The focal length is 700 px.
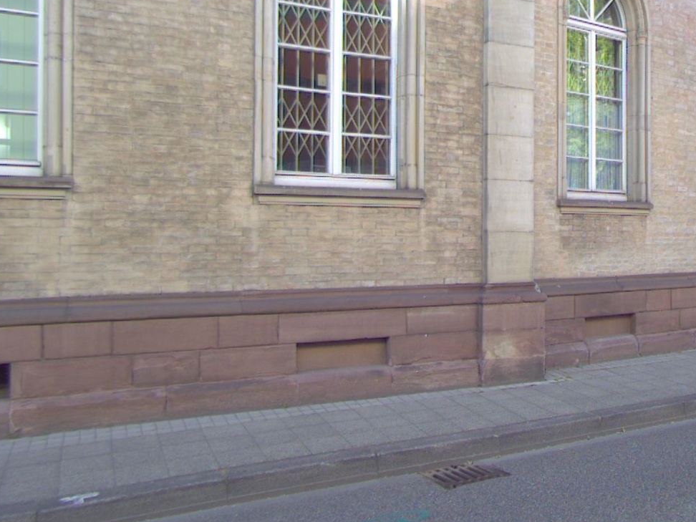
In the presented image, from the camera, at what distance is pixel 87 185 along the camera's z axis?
19.2ft

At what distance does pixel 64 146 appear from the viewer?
228 inches

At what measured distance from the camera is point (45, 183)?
226 inches

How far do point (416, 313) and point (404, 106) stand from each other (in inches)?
73.8

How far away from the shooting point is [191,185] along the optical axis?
609cm

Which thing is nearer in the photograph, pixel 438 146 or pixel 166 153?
pixel 166 153

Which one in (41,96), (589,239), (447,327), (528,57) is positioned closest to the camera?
(41,96)

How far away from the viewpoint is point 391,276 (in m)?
6.60

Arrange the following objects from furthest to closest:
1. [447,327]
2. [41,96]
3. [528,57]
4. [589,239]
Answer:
1. [589,239]
2. [528,57]
3. [447,327]
4. [41,96]

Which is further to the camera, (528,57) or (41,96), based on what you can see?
(528,57)

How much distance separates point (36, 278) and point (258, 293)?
1.60m

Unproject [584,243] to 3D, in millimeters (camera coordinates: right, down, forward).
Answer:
(2686, -178, 7713)

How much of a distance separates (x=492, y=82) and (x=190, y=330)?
3491 millimetres

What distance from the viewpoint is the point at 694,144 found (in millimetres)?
8608

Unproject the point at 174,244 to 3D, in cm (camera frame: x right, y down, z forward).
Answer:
(-135, -14, 606)

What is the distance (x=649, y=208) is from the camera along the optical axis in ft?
27.1

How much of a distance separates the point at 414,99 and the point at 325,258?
1.66 meters

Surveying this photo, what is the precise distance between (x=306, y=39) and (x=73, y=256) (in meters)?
2.66

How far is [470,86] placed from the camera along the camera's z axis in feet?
22.2

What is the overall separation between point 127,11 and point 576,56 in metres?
4.87

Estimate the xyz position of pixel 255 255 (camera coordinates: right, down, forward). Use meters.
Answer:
(-0.75, -0.05, 6.25)

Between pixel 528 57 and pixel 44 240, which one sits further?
pixel 528 57

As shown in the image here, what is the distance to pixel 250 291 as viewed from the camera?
6186mm
